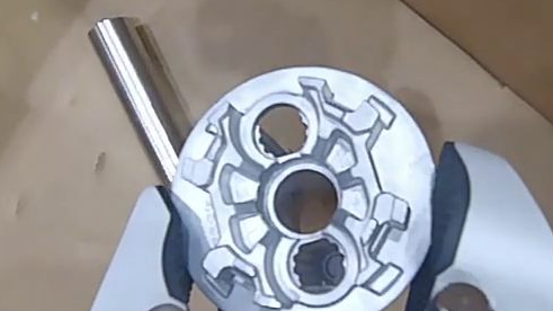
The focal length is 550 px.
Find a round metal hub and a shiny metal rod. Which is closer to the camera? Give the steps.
Round metal hub: pixel (315, 251), depth ≈ 11.0 cm
Shiny metal rod: pixel (131, 62), depth ≈ 18.0 cm
Depths: 11.0 < 18.0
Answer: round metal hub
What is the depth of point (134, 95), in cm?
17.9
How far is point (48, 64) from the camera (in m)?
0.194
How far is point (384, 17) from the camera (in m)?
0.187
